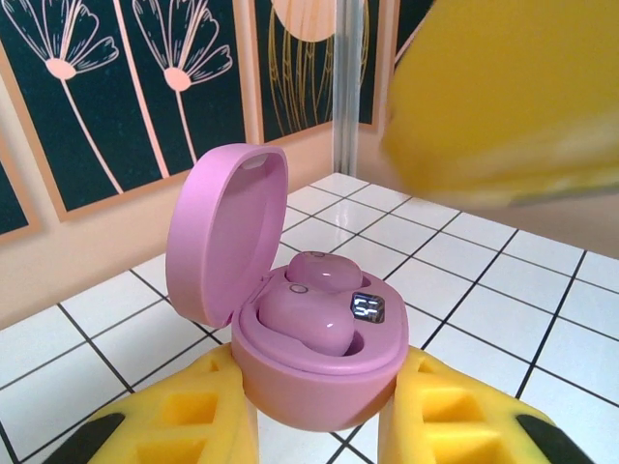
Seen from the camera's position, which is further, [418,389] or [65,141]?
[65,141]

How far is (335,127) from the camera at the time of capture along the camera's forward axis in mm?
856

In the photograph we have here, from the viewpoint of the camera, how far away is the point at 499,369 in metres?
0.40

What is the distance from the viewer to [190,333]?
17.87 inches

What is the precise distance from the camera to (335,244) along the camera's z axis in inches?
24.36

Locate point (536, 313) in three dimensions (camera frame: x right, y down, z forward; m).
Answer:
(0.285, 0.099, 0.472)

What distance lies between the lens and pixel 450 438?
2.25 inches

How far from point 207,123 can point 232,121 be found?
0.05 metres

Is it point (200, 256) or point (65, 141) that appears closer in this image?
point (200, 256)

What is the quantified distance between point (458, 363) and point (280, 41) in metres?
0.58

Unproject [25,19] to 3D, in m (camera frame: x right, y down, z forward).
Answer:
(-0.295, -0.224, 0.397)

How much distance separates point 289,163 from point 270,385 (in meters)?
0.73

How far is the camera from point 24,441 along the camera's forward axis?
1.122ft

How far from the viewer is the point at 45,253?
0.48 meters

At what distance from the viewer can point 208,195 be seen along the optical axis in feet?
0.23

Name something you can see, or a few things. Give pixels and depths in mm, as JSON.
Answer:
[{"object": "pink-purple charging case", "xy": [324, 382], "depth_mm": 68}]

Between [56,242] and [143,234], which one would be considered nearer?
[56,242]

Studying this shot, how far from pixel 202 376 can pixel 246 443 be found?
1.5 cm
